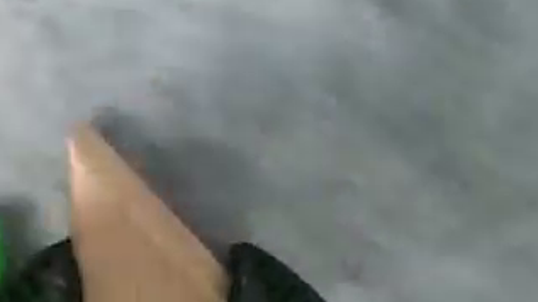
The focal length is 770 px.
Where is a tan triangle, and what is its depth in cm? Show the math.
Pixel: (114, 201)
Edges: (78, 261), (214, 255)
Span in pixels = sqrt((214 - 78)**2 + (261 - 255)**2) = 136 px
True span ~ 2.1 cm
Depth = focal length * true span / span in pixels = 770 * 2.1 / 136 = 11.9 cm
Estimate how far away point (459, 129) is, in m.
0.113
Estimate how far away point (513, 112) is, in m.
0.112
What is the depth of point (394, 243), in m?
0.121
